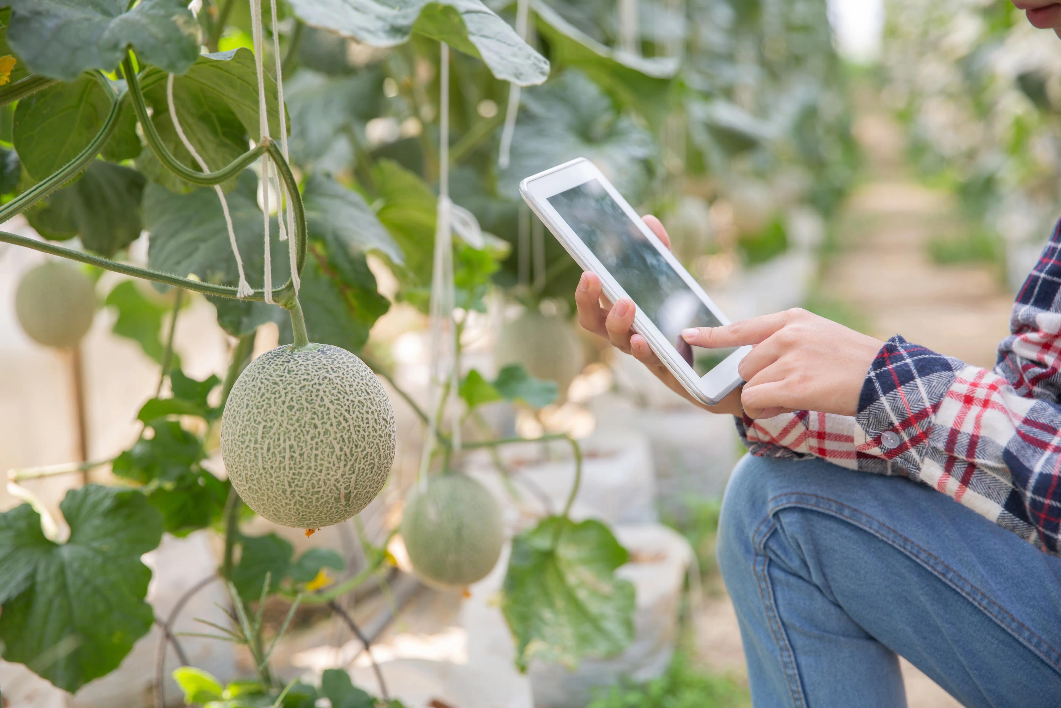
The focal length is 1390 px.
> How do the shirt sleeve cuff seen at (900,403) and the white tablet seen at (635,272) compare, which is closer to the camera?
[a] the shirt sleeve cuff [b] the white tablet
[a]
